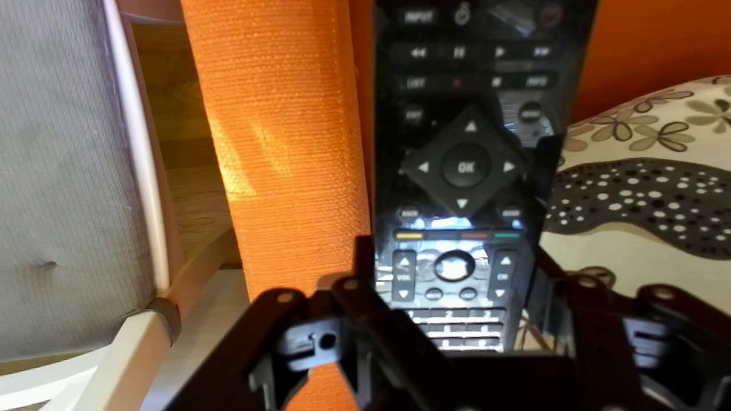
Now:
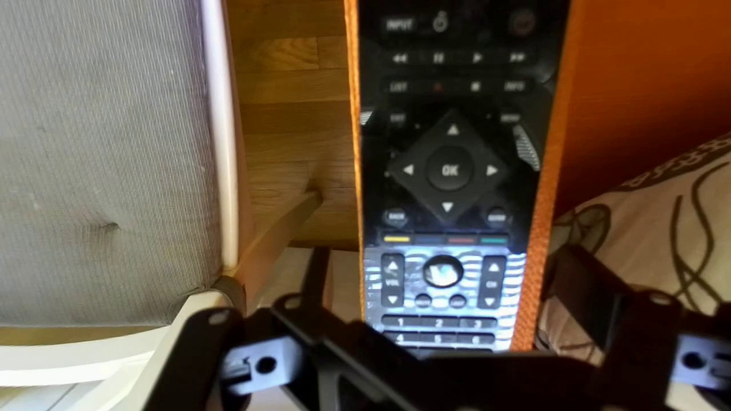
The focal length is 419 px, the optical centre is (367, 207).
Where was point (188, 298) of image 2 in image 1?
[125, 320]
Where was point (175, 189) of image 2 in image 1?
[106, 227]
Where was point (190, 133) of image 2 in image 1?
[115, 179]
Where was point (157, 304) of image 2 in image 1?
[98, 328]
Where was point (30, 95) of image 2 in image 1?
out of view
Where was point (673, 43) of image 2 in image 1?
hidden
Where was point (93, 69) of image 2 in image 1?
[25, 134]
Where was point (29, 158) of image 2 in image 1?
out of view
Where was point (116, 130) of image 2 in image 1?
[49, 182]
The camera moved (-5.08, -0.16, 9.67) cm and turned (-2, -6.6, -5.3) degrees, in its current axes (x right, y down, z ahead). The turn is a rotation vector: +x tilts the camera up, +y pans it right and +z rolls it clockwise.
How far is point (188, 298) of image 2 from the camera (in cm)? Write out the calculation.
In image 1: (125, 320)
Lens distortion: small
Without the rotation = (125, 320) rotated by (2, 6.6, 5.3) degrees = (179, 279)
Shift in y = 279 - 298 = -19 px
Pixels from centre = 279 - 207 = 72 px
Depth = (focal length * move down - pixels from centre * move ahead) / shift = (419 * (-0.16) - 72 * 9.67) / (-19) = (-67.04 - 696.24) / (-19) = -763.28 / (-19) = 40.2 cm
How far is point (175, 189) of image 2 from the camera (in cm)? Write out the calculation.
In image 1: (106, 227)
Lens distortion: small
Without the rotation = (106, 227) rotated by (2, 6.6, 5.3) degrees = (169, 191)
Shift in x = 169 - 175 = -6 px, too small to triangulate
Depth ~ 37.2 cm
